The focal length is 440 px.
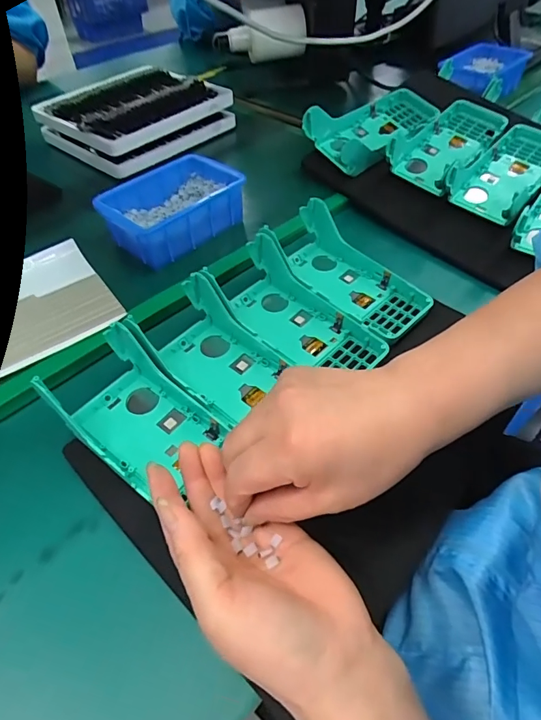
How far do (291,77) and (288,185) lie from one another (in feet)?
1.25

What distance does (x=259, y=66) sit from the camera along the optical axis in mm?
813

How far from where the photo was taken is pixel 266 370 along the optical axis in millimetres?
378

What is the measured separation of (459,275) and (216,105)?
0.43 meters

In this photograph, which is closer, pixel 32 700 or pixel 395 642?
pixel 32 700

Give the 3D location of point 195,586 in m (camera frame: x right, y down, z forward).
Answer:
(-0.035, 0.105, 0.201)

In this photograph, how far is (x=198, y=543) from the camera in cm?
21.1

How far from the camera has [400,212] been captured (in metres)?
0.52

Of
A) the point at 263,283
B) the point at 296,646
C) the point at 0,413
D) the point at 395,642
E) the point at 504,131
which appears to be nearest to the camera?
the point at 296,646

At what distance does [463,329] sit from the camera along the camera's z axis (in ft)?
0.83

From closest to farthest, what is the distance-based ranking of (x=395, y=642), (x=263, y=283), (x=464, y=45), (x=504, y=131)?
1. (x=395, y=642)
2. (x=263, y=283)
3. (x=504, y=131)
4. (x=464, y=45)

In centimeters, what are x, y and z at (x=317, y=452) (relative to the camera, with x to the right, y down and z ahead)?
(2.2, 4.4, 20.7)

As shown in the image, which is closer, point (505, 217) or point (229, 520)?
point (229, 520)

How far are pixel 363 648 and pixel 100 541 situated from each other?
201mm

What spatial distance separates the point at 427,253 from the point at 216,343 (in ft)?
0.89

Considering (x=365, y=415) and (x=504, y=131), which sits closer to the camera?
(x=365, y=415)

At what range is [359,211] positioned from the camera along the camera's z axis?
544 mm

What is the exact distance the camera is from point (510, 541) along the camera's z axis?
293mm

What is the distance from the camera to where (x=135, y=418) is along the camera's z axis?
35.1cm

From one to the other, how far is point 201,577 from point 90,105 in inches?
27.60

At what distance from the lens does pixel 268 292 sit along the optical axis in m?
0.44

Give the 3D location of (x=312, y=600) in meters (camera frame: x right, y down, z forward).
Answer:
(0.021, 0.120, 0.216)

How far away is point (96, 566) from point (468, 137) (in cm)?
61.6
